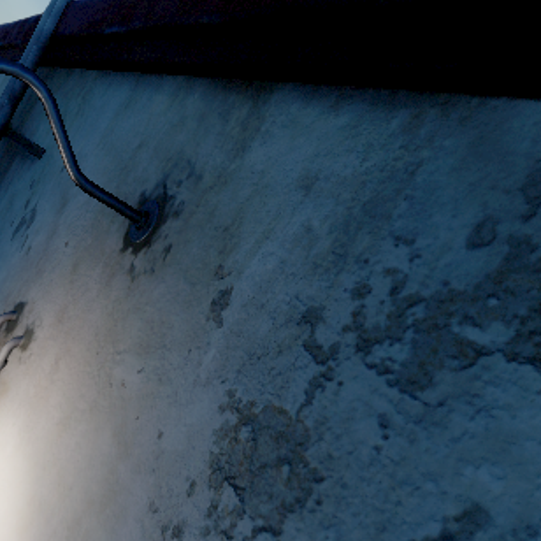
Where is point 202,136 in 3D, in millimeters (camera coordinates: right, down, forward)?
(-173, -314, 1401)

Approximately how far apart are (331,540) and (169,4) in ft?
5.05

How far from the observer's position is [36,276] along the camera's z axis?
71.0 inches

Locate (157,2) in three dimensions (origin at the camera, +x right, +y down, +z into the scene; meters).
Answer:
(-0.36, -0.79, 1.80)

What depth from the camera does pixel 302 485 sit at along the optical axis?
29.5 inches

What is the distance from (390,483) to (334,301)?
289 millimetres

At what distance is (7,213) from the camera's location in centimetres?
238

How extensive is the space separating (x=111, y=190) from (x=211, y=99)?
0.42 metres

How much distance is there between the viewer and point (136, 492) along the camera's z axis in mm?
964

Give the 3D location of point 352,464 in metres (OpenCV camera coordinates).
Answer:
(0.10, 0.25, 0.72)

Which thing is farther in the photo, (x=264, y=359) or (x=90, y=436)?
(x=90, y=436)

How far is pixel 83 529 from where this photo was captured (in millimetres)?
1017

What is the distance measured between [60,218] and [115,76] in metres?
0.57

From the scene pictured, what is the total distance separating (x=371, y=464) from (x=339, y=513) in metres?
0.07

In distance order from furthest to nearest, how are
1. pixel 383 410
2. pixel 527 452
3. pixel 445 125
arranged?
pixel 445 125
pixel 383 410
pixel 527 452

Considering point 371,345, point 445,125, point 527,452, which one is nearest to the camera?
point 527,452

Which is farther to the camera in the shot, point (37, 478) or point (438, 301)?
point (37, 478)

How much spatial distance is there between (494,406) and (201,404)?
1.58 feet

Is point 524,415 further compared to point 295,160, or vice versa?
point 295,160

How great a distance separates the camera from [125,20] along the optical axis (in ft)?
6.45

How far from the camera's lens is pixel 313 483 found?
2.43ft

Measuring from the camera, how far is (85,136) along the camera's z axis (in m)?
2.04

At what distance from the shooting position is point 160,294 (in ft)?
3.98
